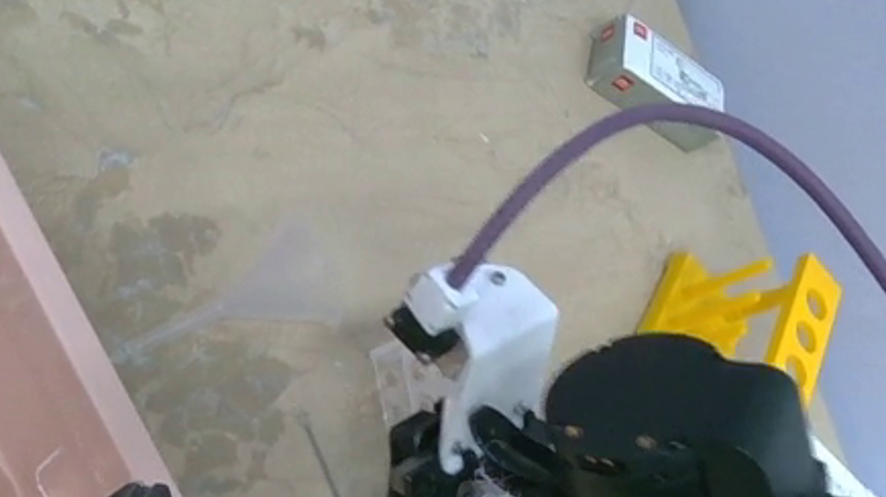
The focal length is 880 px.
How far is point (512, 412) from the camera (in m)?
0.347
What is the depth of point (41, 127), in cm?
42.5
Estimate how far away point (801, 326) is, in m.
0.582
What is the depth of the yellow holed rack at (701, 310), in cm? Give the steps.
True span ≈ 11.9 cm
Edges: (666, 267), (827, 336)
Span in pixels = √((827 - 666)² + (336 - 267)²) = 175 px
Depth = focal length × true span / span in pixels = 880 × 11.9 / 175 = 59.8 cm
